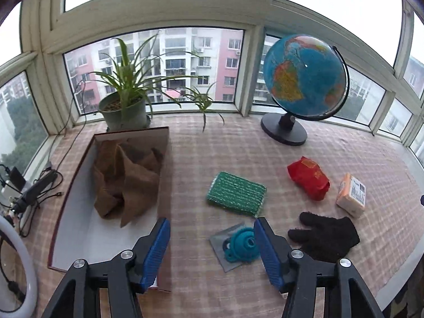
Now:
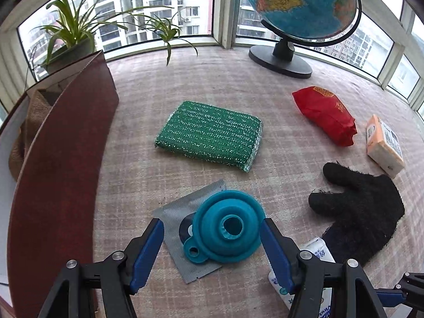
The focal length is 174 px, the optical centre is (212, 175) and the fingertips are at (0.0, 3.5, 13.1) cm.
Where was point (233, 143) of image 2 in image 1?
[250, 202]
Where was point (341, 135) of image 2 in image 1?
[315, 194]
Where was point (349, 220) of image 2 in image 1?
[314, 244]
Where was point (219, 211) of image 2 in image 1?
[245, 236]
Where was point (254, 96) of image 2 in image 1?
[263, 166]
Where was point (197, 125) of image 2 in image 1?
[230, 190]
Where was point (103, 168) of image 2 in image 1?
[172, 210]
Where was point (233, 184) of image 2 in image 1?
[249, 224]
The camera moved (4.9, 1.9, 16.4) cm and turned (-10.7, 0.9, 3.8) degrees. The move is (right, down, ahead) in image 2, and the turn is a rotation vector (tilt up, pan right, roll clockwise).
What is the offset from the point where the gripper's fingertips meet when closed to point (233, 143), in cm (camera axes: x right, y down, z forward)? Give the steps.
Match in image 1: (250, 202)
Lens distortion: small
Without the rotation = (250, 202) rotated by (10.7, -0.9, -3.8) degrees = (247, 167)
Parallax in y = 167 - 143 = 24 px
Pixels from centre = 167 - 175 = -8 px
Depth = (focal length * move down - pixels from centre * move ahead) / parallax = (174 * 1.9 - (-8) * 16.4) / 24 = (330.6 - (-131.2)) / 24 = 461.8 / 24 = 19.2 cm
Right of the camera = (x - centre x) * depth / focal length = (233 - 212) * 19.2 / 174 = 2.3 cm
Down from the camera = (y - centre y) * depth / focal length = (143 - 175) * 19.2 / 174 = -3.5 cm
From the fingertips = (right, down, depth) - fingertips = (2.3, -3.5, 19.2) - (0.0, 3.5, 13.1) = (2.3, -7.0, 6.1) cm
Between the fingers? no
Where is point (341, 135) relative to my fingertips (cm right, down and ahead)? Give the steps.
Match in image 1: (315, 194)
Lens distortion: too large to triangulate
Estimated depth ≈ 19.5 cm
Right of the camera ≈ 18.5 cm
Down from the camera ≈ -5.7 cm
From the fingertips = (right, down, depth) - fingertips = (18.5, -5.7, 19.5) - (0.0, 3.5, 13.1) = (18.5, -9.2, 6.4) cm
Between the fingers? no
